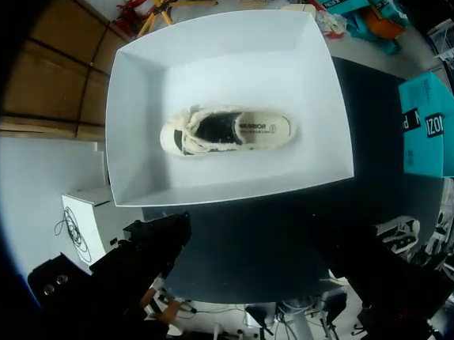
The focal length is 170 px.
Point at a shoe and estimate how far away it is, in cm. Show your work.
Location: (201, 130)
Edge pixels: (225, 106), (229, 150)
Span in the image = sqrt((229 - 225)^2 + (150 - 106)^2) = 44 px
Real span ≈ 6.9 cm
Distance = focal length * real span / span in the image = 170 * 6.9 / 44 = 26.7 cm
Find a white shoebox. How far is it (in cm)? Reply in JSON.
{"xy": [248, 58], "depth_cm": 34.0}
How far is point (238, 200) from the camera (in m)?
0.344
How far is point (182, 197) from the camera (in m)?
0.249
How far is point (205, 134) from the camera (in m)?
0.274
